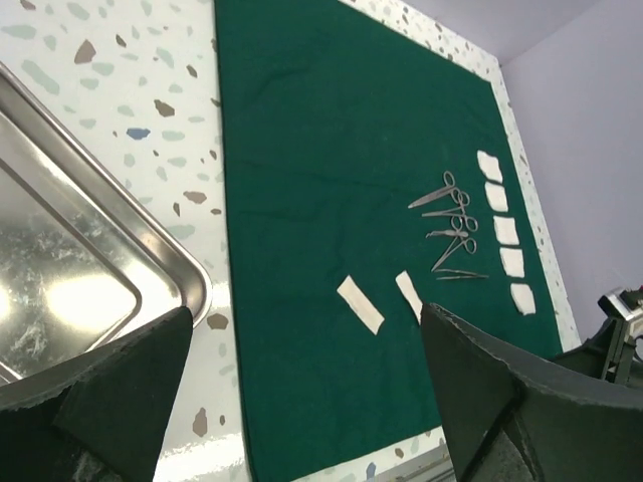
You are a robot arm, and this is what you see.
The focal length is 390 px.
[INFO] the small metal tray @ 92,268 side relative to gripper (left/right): left
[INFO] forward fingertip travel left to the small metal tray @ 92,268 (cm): 10
